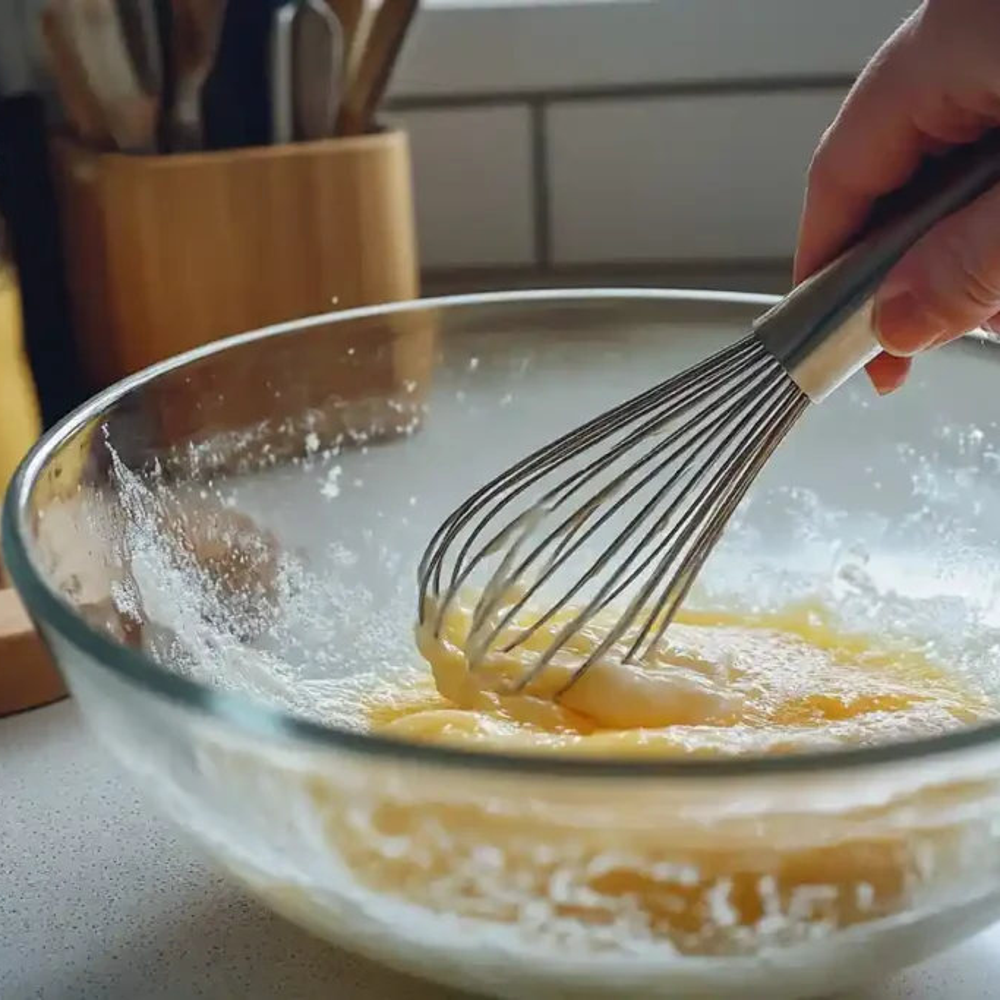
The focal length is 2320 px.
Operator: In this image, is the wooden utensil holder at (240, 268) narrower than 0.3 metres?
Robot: Yep.
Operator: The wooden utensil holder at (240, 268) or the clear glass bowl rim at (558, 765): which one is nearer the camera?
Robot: The clear glass bowl rim.
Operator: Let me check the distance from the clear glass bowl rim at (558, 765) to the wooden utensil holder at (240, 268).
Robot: 0.392 metres.
